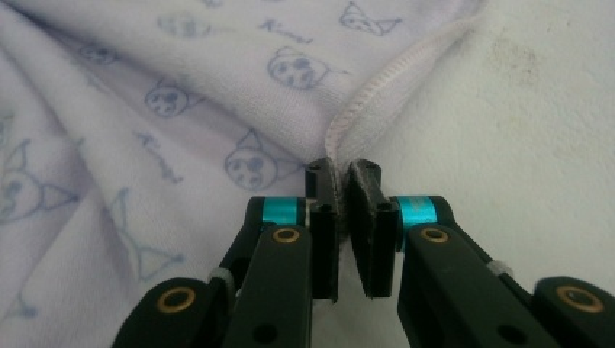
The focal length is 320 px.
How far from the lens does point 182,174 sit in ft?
0.37

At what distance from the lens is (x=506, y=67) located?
137mm

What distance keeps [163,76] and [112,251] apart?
84mm

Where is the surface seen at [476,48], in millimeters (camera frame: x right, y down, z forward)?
(77, -57, 143)

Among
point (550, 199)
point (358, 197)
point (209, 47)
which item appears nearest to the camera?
point (358, 197)

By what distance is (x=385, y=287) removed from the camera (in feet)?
0.27

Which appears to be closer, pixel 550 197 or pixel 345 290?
pixel 345 290

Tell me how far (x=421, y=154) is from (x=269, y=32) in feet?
0.32

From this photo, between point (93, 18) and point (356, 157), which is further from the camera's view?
point (93, 18)

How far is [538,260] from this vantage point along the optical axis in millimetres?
101

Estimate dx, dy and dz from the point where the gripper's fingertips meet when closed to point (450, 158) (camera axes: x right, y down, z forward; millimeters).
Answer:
(46, -12, 7)

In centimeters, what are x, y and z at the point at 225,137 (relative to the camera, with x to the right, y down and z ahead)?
(-3.2, -1.4, 12.3)

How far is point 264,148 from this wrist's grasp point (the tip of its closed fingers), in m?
0.03

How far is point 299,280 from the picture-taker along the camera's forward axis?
5.7 centimetres

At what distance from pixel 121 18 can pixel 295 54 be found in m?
0.10

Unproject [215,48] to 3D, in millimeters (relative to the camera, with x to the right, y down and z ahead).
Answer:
(-43, -58, 146)

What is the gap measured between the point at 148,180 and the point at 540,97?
0.512ft

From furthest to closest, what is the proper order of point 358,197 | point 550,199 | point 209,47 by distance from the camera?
point 209,47 → point 550,199 → point 358,197

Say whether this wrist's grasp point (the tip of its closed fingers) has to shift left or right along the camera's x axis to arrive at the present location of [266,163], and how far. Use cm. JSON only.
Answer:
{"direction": "left", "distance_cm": 2.4}

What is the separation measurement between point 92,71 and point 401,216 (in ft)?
0.56

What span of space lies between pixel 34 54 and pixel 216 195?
137 mm

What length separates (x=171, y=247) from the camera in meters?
0.10

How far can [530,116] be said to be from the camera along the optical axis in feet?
0.41

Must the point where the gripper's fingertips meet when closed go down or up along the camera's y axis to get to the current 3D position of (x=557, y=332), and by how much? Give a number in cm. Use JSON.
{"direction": "down", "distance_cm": 2.0}

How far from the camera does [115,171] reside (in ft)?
0.36

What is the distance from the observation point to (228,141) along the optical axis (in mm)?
121
